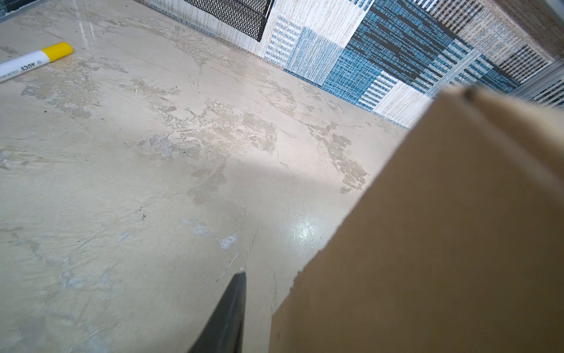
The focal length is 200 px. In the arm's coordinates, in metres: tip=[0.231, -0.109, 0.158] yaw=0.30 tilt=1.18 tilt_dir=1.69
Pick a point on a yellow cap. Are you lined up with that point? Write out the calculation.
Yellow cap: at (61, 49)
Where the gripper would land if it went straight down: (209, 315)
Gap right in the image ≈ -0.263 m
Gap up in the image ≈ 0.286 m
Image right, in the arm's axes = (cos(yaw), sin(yaw)) = (cos(0.30), sin(0.30)) = (0.955, 0.296)
Image up, in the arm's axes = (-sin(yaw), cos(yaw)) = (-0.296, 0.955)
Move = gap right · image right + gap up · image up = -0.263 · (0.955, 0.296) + 0.286 · (-0.296, 0.955) = (-0.336, 0.195) m
New position = tip + move = (0.231, -0.109) + (-0.336, 0.195) = (-0.105, 0.086) m
Length of the move = √((-0.336)² + 0.195²) = 0.388 m
Lined up (within 0.02 m)? 0.388 ≥ 0.02, so no
